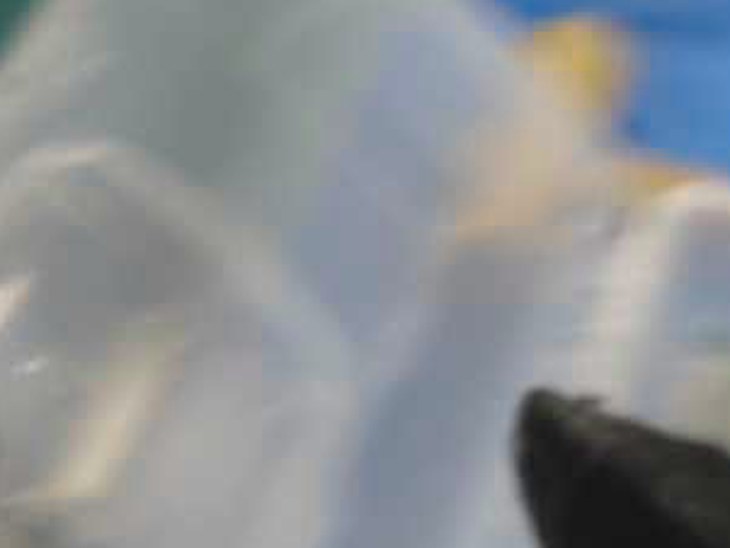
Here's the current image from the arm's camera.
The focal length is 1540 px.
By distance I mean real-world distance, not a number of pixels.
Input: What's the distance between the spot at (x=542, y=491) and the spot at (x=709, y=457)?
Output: Best guess: 2.5 cm.
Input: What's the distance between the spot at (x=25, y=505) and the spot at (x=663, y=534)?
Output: Best guess: 28.8 cm.
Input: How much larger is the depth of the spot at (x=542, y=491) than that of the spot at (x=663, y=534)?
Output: 3.6 cm.
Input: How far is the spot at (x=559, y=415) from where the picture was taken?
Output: The camera is 15.3 cm from the spot at (x=559, y=415).
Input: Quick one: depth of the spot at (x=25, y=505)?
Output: I'd say 38.5 cm.
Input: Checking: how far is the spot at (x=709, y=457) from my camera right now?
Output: I'd estimate 13.6 cm.
